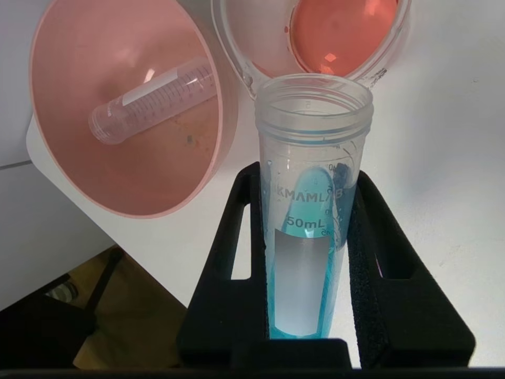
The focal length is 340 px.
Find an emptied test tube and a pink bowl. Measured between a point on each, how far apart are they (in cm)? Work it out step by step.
Emptied test tube: at (182, 87), depth ~ 23.3 cm
Pink bowl: at (105, 40), depth ~ 24.5 cm
Difference in the image plane ~ 7.1 cm
Depth difference = 24.5 - 23.3 = 1.2 cm
Distance = sqrt(difference in the image plane**2 + depth difference**2) = sqrt(7.1**2 + 1.2**2) = 7.2 cm
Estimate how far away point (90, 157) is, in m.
0.26
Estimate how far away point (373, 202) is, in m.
0.10
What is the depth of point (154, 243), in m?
0.35
